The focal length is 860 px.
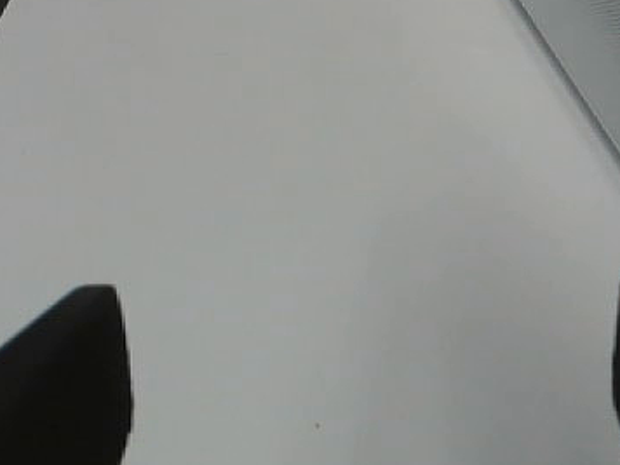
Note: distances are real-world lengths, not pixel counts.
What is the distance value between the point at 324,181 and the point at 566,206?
0.131 metres

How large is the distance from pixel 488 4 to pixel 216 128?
7.80 inches

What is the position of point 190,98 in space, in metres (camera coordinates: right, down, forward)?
(-0.072, -0.081, 0.519)

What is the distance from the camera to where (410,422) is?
389 mm

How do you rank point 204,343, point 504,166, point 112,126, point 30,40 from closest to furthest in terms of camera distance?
point 204,343 → point 504,166 → point 112,126 → point 30,40

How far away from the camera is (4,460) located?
0.294 ft

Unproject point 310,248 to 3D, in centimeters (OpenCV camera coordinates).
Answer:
(0.1, 0.8, 44.7)

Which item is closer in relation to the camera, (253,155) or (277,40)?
(253,155)

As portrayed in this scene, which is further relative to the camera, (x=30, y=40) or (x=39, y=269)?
(x=30, y=40)

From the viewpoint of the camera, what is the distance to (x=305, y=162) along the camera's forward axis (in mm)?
480

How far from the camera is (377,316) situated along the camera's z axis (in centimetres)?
42.0

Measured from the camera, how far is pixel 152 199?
47.5cm

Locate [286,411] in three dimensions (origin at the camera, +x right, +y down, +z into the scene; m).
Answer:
(-0.010, 0.079, 0.397)

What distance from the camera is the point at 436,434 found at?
15.14 inches

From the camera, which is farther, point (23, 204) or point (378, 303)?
point (23, 204)

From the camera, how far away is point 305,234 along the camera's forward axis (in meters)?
0.452

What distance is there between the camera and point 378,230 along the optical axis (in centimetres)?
44.9

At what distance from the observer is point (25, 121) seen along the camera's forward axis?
0.520 m

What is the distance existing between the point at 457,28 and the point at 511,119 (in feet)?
0.276

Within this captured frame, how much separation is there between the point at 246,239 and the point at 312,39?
157 millimetres

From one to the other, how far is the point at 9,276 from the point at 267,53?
19.9 cm

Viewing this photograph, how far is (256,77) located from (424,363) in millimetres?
215

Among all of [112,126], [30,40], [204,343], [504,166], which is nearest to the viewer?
[204,343]
